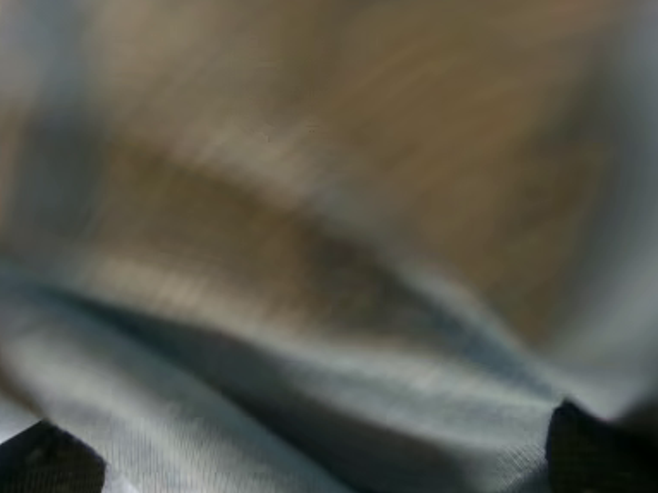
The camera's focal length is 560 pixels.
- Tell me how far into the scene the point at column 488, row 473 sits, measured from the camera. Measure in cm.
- 9.9 centimetres
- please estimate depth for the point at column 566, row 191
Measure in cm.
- 7.1 centimetres
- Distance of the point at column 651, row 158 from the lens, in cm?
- 6.8 centimetres
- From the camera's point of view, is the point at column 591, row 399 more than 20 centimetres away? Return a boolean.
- false
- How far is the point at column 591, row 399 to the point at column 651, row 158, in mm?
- 42 millimetres
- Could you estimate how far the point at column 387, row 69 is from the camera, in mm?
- 62 millimetres
